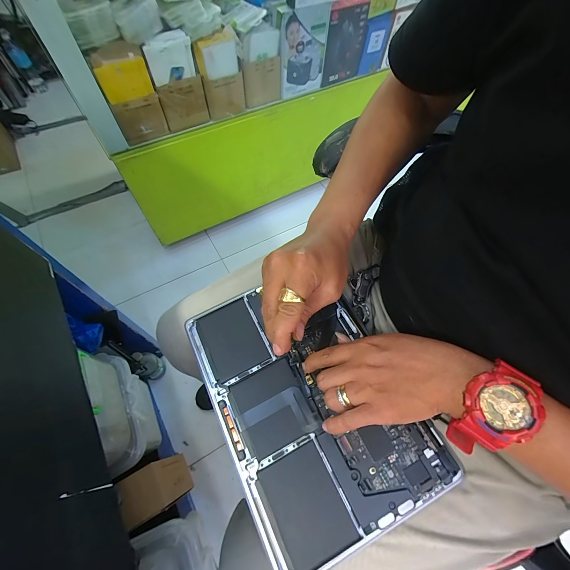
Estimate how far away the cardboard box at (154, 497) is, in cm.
56.8
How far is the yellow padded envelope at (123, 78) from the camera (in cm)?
62.5
